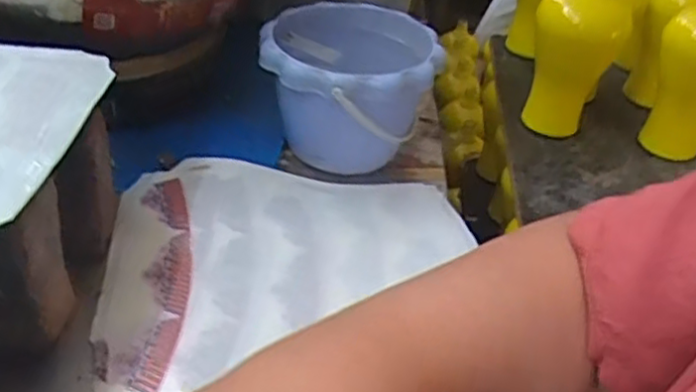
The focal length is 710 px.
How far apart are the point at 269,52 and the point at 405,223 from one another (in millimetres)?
180

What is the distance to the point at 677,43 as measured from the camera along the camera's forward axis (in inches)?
31.65

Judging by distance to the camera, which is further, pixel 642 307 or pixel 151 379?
pixel 151 379

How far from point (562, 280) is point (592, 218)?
3.7 centimetres

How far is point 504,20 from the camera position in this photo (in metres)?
2.291

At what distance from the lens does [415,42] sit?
2.098 ft

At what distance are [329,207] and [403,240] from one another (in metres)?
0.068

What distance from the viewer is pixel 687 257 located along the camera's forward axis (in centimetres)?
27.6

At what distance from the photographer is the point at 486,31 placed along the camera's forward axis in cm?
223.1

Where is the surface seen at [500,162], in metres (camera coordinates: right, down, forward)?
(0.249, -0.055, 1.155)

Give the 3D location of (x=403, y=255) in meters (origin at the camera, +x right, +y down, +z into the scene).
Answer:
(0.044, 0.047, 0.563)

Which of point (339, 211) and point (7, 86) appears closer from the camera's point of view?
point (7, 86)

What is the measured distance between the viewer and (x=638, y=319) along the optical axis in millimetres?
294

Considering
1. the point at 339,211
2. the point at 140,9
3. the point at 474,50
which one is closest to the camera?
the point at 140,9

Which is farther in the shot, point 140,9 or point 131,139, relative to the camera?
point 131,139

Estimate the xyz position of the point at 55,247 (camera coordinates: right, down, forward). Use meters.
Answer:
(-0.180, 0.032, 0.434)

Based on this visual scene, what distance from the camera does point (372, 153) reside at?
611mm

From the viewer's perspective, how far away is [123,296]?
0.500 m

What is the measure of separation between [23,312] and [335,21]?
379 millimetres

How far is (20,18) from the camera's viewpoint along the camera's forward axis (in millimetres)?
520

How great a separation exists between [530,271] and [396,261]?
245 mm

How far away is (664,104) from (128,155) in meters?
0.591

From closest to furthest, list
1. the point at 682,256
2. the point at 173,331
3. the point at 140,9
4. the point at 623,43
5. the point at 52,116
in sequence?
the point at 682,256, the point at 52,116, the point at 173,331, the point at 140,9, the point at 623,43
